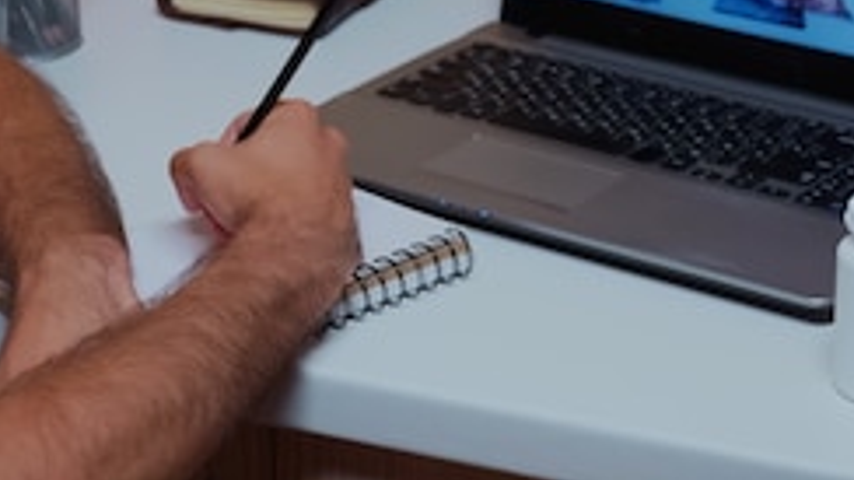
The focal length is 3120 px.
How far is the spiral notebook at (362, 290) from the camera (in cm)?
170.8
